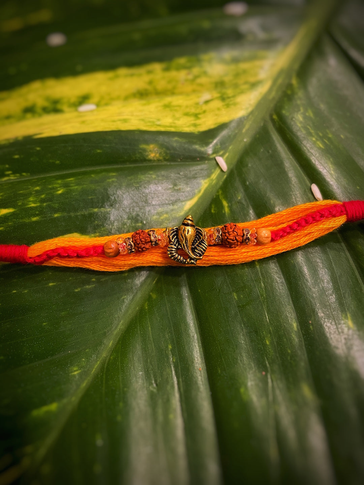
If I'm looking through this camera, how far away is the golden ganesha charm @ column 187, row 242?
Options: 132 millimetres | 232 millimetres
132 millimetres
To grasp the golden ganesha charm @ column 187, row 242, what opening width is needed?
14 millimetres
